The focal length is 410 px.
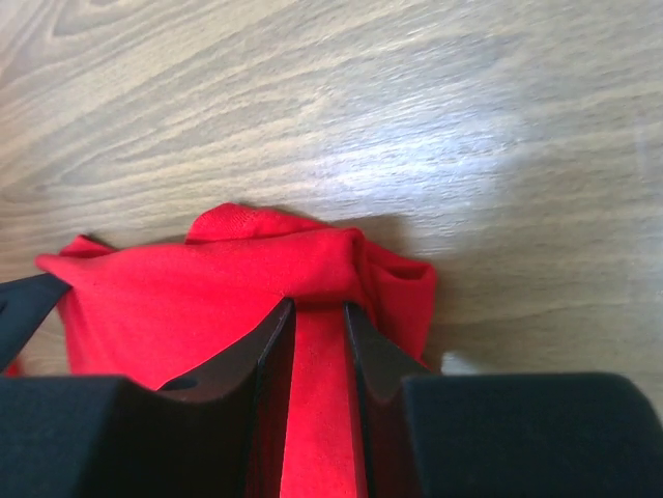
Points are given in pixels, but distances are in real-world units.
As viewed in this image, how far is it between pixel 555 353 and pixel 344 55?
11.3 cm

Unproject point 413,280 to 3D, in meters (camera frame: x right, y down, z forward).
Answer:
(0.026, 0.010, 0.132)

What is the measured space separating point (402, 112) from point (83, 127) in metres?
0.197

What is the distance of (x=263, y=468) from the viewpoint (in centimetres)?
8.7

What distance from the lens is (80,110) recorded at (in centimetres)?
22.6

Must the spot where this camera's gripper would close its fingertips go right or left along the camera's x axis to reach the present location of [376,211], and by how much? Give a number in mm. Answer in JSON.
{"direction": "right", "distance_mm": 21}

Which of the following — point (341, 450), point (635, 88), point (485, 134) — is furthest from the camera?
point (341, 450)

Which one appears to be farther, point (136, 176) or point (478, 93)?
point (136, 176)

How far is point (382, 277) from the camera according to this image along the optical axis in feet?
0.444

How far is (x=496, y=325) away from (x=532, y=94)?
0.222 feet

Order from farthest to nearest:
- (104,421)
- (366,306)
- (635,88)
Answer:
(366,306) > (635,88) > (104,421)

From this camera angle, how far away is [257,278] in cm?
15.9

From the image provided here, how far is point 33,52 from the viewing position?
0.237 meters

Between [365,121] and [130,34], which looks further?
[130,34]

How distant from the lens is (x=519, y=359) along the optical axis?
0.414 ft

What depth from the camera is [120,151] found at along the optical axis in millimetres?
216

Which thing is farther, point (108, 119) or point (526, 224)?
point (108, 119)

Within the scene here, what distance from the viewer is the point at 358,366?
0.278ft

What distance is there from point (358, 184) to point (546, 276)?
0.214ft

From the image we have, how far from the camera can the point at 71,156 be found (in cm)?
24.6

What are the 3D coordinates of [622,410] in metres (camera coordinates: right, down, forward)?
(0.023, 0.013, 0.032)

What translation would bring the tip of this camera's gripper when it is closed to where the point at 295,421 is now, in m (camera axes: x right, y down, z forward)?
(-0.010, 0.050, 0.016)

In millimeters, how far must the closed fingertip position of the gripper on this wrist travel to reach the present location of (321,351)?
19

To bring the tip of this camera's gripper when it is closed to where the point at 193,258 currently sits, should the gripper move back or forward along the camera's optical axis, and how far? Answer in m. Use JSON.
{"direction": "forward", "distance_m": 0.033}

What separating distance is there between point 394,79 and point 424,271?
0.061m

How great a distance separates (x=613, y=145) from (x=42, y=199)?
1.097 feet

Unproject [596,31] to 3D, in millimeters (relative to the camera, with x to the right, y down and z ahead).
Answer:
(61, -51, 94)
